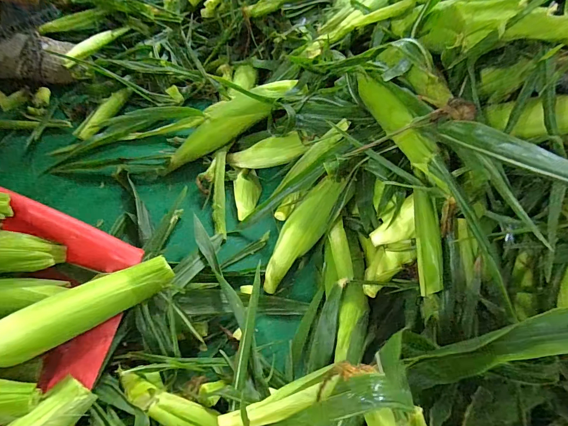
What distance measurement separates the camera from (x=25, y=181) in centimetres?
61.9

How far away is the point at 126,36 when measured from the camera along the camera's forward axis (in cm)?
79.3

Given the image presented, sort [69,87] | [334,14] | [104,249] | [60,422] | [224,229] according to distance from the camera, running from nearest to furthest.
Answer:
[60,422] → [104,249] → [224,229] → [334,14] → [69,87]

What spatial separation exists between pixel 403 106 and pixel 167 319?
0.412 meters

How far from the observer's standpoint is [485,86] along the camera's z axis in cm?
46.5

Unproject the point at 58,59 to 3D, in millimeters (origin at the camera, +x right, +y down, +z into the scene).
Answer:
(-457, -313, 706)

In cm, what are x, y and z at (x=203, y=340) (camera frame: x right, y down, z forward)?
(-11.1, 17.6, 48.1)

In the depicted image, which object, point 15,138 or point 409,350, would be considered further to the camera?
point 15,138

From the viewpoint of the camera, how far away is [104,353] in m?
0.405

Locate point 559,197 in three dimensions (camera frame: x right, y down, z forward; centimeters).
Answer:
(29.8, -1.7, 37.7)

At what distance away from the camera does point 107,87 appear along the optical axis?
68.1 cm

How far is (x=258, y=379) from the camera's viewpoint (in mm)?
433

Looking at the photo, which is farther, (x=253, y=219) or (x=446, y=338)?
(x=253, y=219)

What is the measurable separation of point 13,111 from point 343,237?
0.728m

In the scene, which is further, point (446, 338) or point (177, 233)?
point (177, 233)

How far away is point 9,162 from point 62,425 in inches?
20.31

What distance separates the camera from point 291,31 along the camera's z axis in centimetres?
65.7

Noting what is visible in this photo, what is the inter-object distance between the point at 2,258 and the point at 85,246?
0.269 ft

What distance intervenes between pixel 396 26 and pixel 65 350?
0.655 meters

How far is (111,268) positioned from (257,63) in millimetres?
469

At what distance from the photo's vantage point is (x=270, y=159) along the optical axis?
62.1 centimetres

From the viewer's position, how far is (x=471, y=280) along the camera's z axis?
45.0 cm

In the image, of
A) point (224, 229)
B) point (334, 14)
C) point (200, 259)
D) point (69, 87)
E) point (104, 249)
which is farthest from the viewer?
point (69, 87)
